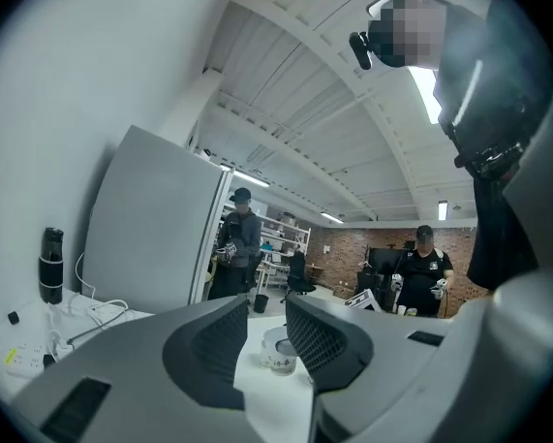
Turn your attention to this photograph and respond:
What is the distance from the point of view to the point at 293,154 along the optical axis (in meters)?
2.547

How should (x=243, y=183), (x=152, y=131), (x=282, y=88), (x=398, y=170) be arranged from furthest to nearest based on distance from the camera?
(x=243, y=183)
(x=398, y=170)
(x=282, y=88)
(x=152, y=131)

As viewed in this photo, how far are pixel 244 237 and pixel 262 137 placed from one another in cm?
173.9

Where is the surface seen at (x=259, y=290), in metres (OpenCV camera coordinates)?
(-0.323, 1.313, 2.633)

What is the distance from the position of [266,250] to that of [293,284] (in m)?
1.094

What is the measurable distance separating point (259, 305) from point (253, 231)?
1619 mm

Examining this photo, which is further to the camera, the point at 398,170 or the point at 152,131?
the point at 398,170

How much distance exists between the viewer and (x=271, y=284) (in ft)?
13.850

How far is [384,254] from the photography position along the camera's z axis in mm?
3485

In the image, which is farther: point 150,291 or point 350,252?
point 350,252

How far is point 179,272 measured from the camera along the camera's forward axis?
57.8 cm

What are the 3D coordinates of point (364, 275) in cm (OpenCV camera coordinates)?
(200.2, 122.7, 297.0)

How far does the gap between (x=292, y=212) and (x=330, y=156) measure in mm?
2530

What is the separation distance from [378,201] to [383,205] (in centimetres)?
31.5

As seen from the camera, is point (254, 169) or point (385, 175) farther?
point (254, 169)

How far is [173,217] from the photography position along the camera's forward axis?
1.843 feet

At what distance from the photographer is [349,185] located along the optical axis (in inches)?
130.57

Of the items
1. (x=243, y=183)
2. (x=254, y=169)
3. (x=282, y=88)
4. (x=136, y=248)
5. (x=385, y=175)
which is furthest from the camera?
(x=243, y=183)

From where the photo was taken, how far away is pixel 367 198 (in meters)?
3.662

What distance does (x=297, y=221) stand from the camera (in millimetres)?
5066

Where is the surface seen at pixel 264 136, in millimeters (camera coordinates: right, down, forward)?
(-182, -1414, 2221)

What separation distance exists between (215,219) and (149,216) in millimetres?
299

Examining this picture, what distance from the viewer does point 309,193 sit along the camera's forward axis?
4.326 metres
